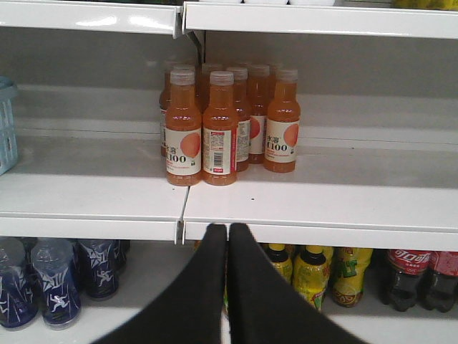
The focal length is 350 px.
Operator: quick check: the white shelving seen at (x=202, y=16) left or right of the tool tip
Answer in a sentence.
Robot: In this image, the white shelving seen at (x=202, y=16) sits on the gripper's left.
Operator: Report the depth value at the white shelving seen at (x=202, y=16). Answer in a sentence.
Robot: From the lens, the white shelving seen at (x=202, y=16) is about 41.6 cm away.
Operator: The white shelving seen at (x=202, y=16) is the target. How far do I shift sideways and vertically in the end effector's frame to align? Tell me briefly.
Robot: Go 2.5 cm left and 7.9 cm up.
